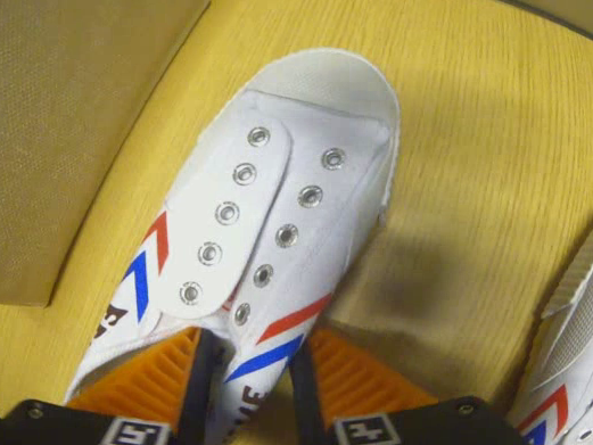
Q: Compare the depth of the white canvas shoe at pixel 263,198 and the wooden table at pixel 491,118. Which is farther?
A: The wooden table
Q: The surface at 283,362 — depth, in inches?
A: 4.6 in
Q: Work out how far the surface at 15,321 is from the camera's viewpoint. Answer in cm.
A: 20.2 cm
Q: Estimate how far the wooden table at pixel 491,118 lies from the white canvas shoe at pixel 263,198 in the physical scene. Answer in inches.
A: 5.3 in
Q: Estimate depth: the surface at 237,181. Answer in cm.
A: 13.0 cm
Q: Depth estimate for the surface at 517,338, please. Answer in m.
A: 0.150 m
